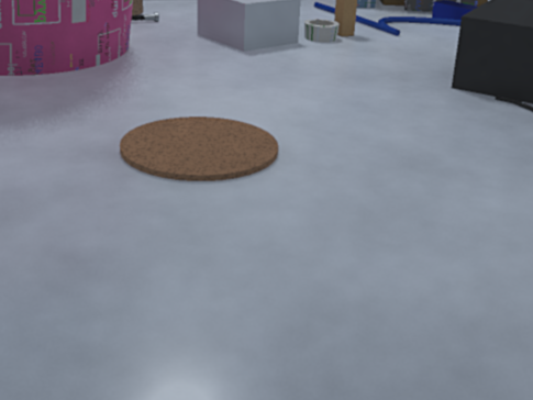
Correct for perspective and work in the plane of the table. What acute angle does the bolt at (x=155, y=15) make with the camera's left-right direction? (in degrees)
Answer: 20
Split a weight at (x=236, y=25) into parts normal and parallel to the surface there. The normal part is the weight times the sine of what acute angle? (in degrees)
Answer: 0
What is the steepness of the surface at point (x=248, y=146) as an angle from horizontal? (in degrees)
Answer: 0
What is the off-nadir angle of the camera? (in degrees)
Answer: 64
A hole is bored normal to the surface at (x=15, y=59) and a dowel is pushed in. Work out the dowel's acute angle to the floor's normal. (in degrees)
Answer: 83
